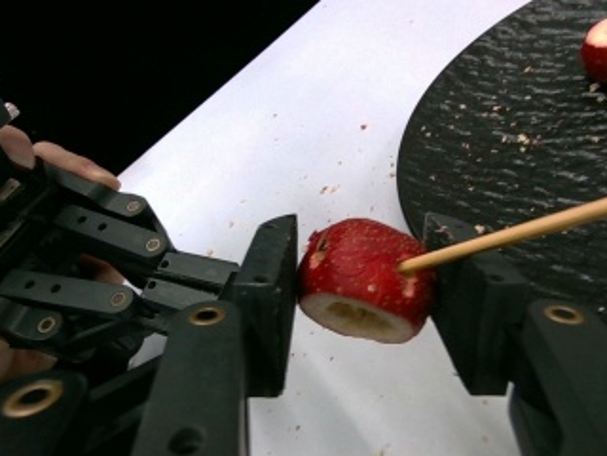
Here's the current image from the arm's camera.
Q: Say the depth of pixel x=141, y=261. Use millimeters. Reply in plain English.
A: About 147 millimeters.
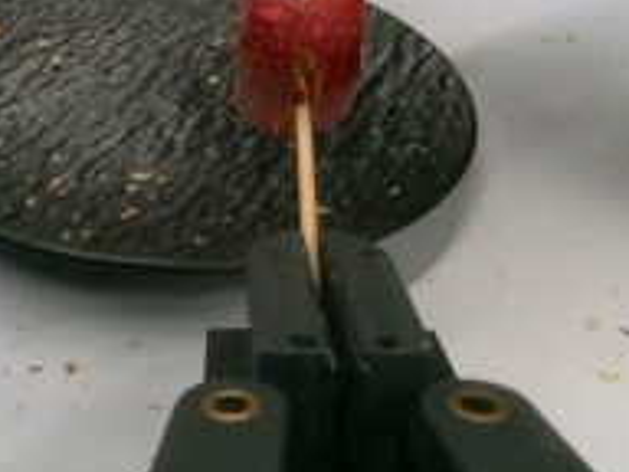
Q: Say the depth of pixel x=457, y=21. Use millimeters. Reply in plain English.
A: About 375 millimeters.
